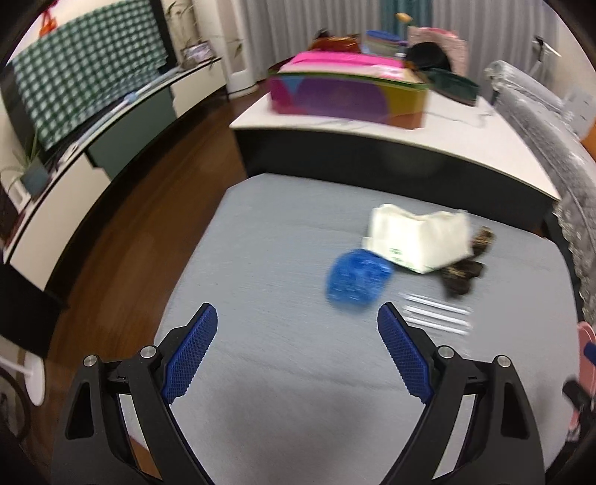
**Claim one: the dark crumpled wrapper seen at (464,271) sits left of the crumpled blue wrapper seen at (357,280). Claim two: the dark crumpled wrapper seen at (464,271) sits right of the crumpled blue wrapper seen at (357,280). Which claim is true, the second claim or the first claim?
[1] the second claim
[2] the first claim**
[1]

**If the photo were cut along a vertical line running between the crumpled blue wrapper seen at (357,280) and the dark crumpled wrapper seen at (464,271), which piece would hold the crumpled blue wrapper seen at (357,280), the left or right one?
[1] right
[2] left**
[2]

